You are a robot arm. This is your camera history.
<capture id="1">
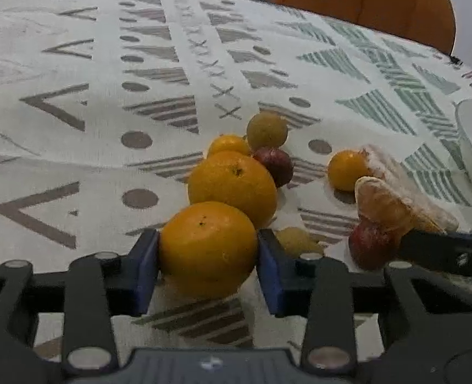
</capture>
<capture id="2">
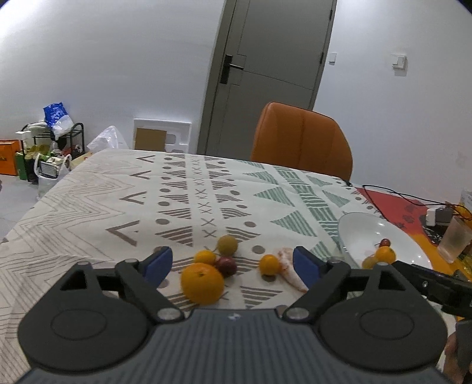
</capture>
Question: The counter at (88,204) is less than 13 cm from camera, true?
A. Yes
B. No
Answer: B

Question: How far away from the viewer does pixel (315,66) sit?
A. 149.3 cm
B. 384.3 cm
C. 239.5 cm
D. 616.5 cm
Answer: A

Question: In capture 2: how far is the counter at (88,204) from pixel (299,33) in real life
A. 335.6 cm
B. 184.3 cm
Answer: B

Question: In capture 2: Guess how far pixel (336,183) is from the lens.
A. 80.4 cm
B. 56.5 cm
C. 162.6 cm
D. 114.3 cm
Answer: B

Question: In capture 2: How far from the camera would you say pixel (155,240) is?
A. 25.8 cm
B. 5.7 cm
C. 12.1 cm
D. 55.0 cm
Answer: A

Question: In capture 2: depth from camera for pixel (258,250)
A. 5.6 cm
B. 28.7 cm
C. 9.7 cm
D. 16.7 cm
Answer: B

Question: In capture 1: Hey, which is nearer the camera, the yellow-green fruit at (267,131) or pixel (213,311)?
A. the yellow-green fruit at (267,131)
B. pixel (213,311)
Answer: B

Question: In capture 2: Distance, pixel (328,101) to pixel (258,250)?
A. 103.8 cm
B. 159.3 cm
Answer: B

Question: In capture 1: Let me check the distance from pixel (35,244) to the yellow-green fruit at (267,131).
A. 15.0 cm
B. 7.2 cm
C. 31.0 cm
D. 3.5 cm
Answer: A

